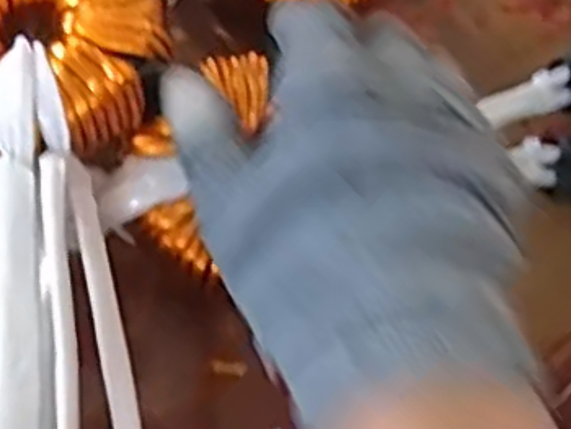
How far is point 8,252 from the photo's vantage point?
1.067 ft

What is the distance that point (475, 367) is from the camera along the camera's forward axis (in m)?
0.214

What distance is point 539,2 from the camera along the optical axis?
51.4 cm

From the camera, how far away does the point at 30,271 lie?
32.4 cm

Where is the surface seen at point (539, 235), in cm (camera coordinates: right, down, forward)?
(11.4, 0.9, 45.2)

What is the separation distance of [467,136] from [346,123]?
0.033 metres

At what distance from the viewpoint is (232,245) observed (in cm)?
24.0

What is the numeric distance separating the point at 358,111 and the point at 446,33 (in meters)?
0.279

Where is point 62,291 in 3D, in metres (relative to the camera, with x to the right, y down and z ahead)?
(-0.080, 0.028, 0.330)

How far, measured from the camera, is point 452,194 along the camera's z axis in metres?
0.239

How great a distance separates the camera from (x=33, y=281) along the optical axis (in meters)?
0.323

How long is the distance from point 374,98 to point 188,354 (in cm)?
18.2

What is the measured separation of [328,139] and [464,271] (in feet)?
0.146

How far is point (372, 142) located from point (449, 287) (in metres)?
0.039

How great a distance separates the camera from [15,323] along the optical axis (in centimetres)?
31.4

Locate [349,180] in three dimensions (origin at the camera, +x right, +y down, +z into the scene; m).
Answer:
(0.015, -0.008, 0.228)

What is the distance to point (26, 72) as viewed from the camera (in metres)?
0.347
